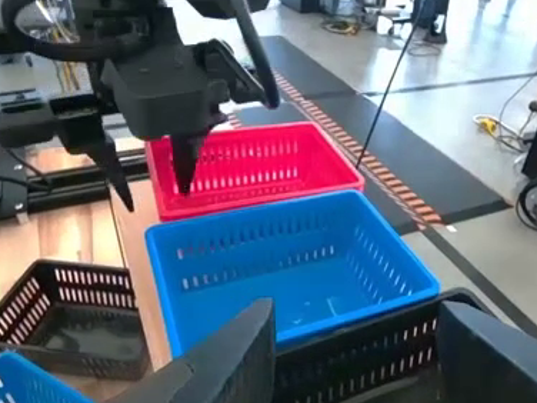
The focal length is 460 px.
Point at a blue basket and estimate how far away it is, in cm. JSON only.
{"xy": [310, 252], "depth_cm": 35.3}
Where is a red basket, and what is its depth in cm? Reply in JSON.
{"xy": [269, 163], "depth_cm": 43.0}
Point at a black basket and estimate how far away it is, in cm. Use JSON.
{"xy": [66, 317], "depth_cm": 49.7}
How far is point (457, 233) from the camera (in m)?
2.07
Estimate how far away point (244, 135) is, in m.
0.41
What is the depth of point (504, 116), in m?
3.17
